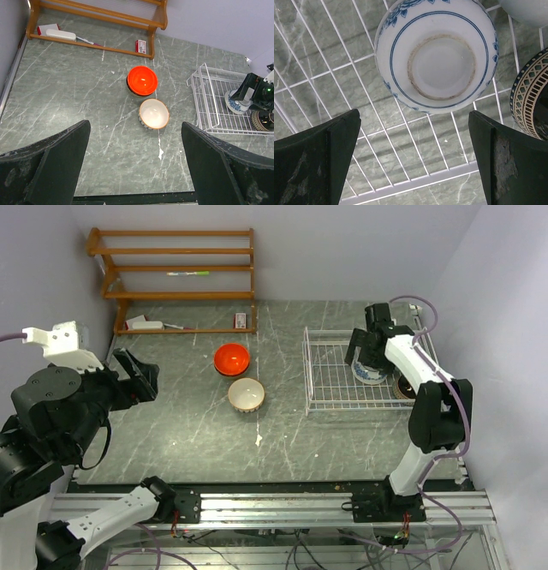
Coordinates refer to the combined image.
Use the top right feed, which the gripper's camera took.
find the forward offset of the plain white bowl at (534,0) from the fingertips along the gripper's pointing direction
~55 millimeters
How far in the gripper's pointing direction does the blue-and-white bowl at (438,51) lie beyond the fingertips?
~29 millimeters
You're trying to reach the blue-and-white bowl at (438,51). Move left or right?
right
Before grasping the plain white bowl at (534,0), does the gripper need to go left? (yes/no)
no
